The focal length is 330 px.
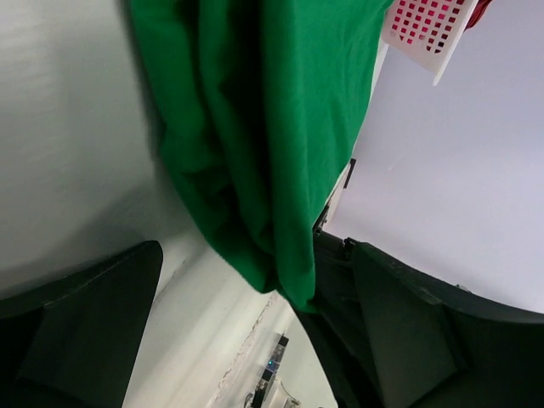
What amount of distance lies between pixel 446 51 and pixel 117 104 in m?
0.477

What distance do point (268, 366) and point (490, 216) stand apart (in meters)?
0.724

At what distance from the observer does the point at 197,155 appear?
0.122 meters

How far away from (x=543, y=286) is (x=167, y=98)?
1093mm

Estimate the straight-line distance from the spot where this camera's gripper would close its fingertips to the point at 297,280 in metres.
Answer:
0.028

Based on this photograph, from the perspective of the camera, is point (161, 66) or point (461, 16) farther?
point (461, 16)

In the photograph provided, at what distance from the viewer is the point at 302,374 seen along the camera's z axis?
1.170 meters

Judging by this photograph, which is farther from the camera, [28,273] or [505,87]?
[505,87]

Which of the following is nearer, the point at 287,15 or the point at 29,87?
the point at 29,87

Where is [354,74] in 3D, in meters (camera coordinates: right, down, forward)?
(0.064, -0.101, 0.247)

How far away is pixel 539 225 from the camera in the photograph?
31.11 inches

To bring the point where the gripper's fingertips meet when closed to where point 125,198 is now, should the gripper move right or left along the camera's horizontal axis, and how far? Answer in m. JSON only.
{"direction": "left", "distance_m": 0.045}

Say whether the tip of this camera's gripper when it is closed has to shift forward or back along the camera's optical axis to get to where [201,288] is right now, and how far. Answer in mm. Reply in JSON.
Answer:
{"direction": "forward", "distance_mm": 76}

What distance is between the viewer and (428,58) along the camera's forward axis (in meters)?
0.462

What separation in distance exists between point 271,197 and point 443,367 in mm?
85

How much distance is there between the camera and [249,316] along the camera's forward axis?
42.5 cm

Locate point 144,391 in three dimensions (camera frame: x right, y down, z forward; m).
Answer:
(-0.076, 0.112, 0.202)

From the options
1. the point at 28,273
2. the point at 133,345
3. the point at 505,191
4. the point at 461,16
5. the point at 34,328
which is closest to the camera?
the point at 34,328

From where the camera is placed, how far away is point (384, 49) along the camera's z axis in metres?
0.627

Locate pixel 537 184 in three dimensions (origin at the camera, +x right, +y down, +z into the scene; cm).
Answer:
(61.3, -5.6, 74.6)

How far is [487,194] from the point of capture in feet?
2.636

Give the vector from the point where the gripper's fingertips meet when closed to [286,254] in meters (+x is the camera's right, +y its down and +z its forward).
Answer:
(0.014, 0.004, 0.002)

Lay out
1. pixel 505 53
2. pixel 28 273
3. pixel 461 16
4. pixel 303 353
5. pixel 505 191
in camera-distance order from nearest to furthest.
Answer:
pixel 28 273 < pixel 461 16 < pixel 505 53 < pixel 505 191 < pixel 303 353

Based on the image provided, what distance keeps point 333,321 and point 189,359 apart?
14.9cm

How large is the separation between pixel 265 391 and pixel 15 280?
0.983 meters

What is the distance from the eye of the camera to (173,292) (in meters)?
0.185

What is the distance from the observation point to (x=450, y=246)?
91.8 centimetres
